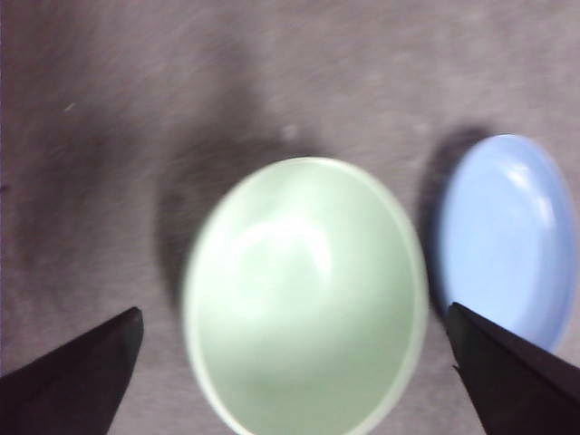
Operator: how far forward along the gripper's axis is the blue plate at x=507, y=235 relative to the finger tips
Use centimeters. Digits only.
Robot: 23.8
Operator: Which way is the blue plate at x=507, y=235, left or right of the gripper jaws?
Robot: right
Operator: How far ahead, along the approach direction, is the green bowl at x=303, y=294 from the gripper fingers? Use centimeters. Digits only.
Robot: 11.3
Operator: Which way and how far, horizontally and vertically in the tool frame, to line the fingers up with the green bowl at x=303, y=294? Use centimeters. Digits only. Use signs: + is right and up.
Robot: (0.3, -6.0)
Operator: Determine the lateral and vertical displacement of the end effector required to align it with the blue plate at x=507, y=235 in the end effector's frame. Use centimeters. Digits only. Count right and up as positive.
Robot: (18.8, -7.4)
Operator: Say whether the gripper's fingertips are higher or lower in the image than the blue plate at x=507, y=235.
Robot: lower
